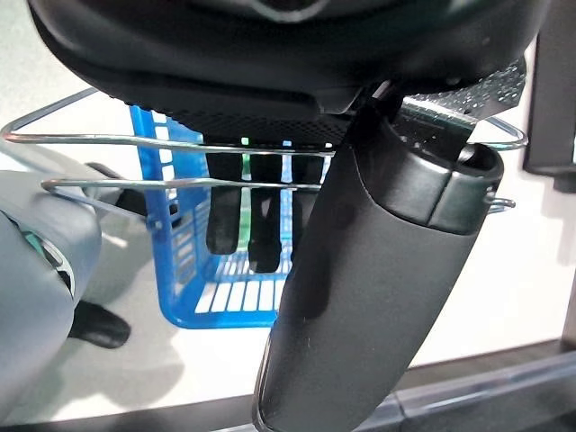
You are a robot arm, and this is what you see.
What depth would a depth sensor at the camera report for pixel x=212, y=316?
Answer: Depth: 0.304 metres.
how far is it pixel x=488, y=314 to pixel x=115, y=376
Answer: Roughly 0.903 metres.
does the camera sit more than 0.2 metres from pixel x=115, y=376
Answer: yes
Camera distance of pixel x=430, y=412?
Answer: Somewhere near 0.590 metres.
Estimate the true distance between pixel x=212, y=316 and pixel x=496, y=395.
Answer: About 0.699 metres, straight-line.
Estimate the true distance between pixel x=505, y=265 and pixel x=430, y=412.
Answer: Straight line: 0.446 metres.
